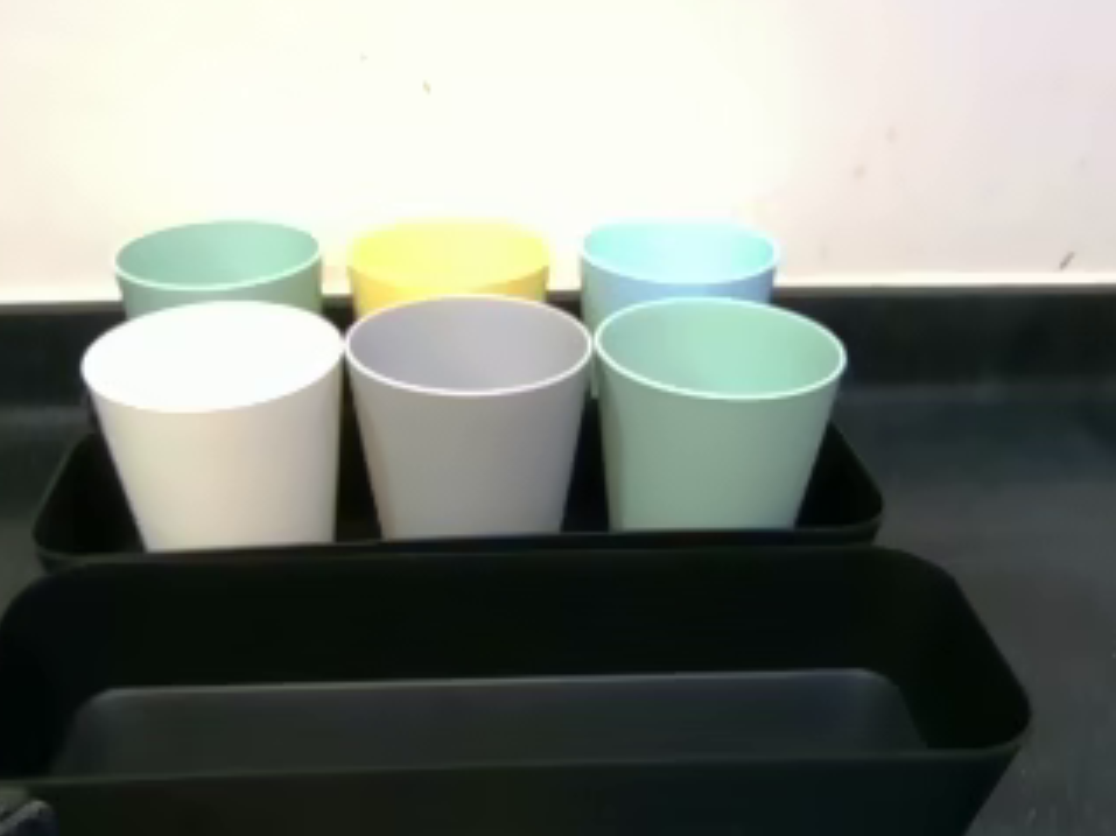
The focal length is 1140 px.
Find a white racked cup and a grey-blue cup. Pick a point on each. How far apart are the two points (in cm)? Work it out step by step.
White racked cup: pixel (208, 376), depth ≈ 35.7 cm
Grey-blue cup: pixel (627, 253), depth ≈ 43.6 cm
Offset in the image plane ≈ 15.0 cm
Depth offset = 43.6 - 35.7 = 7.9 cm
Straight-line distance = sqrt(offset in the image plane^2 + depth offset^2) = sqrt(15.0^2 + 7.9^2) = 17.0 cm
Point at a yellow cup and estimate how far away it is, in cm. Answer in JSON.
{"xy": [418, 257], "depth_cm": 42.7}
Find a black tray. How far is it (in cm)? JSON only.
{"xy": [348, 711], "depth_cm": 33.3}
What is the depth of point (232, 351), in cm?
36.1
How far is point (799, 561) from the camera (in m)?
0.331
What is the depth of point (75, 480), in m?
0.363
